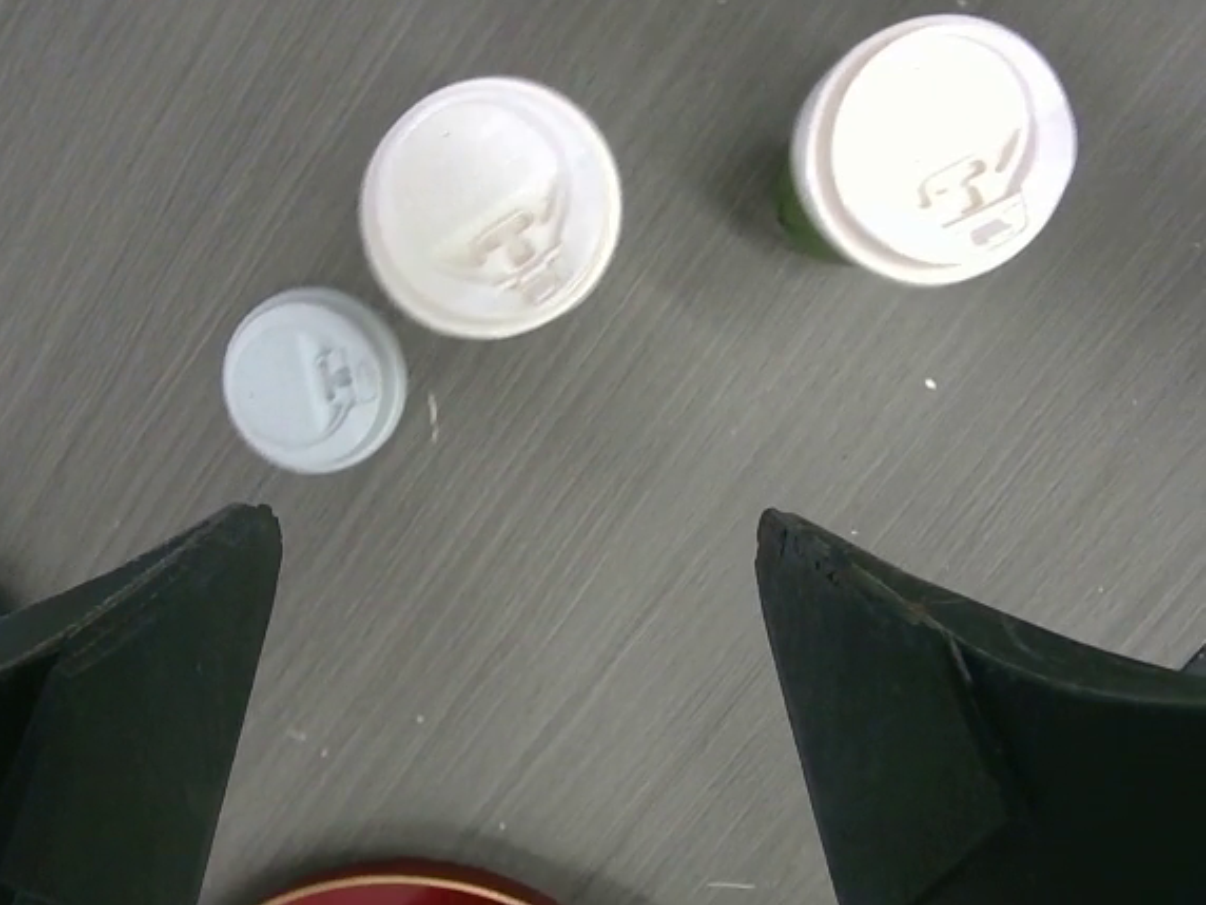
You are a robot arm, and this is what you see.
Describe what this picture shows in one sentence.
Three white-lidded cups stand on a grey wood-grain surface, with two dark gripper fingers at the sides and part of a red, gold-rimmed object at the bottom edge.
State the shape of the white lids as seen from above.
The white lids are round.
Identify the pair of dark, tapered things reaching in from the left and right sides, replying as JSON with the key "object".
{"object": "gripper fingers"}
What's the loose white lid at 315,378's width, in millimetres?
87
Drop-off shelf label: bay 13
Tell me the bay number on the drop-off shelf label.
The drop-off shelf label says bay 13.
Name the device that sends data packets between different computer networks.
A router
